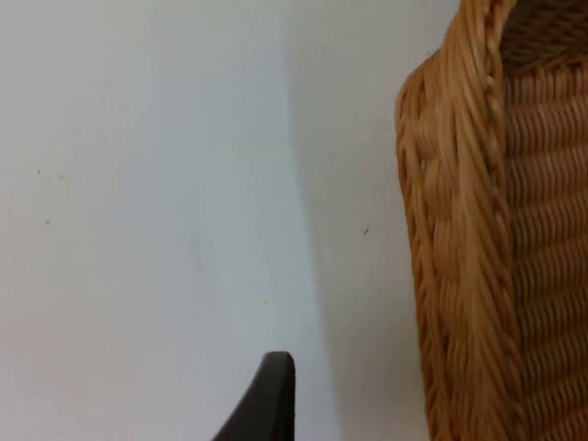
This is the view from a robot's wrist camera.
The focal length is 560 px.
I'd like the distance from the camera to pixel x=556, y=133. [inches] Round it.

11 inches

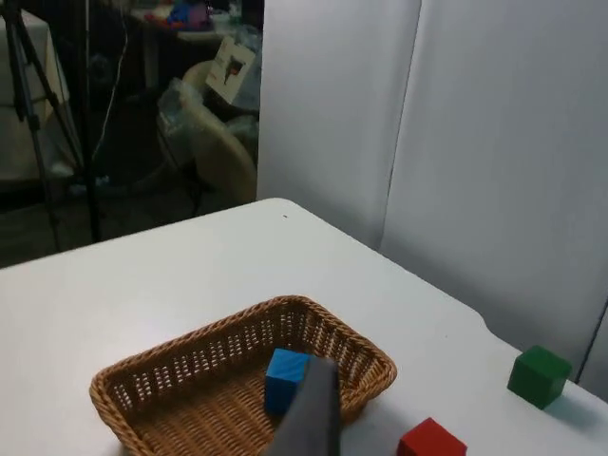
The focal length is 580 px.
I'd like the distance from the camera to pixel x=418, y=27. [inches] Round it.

35 inches

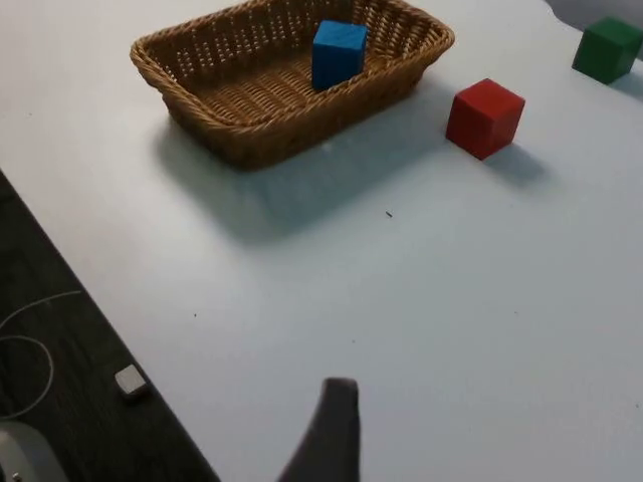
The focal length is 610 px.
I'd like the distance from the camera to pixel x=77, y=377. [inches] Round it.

52 inches

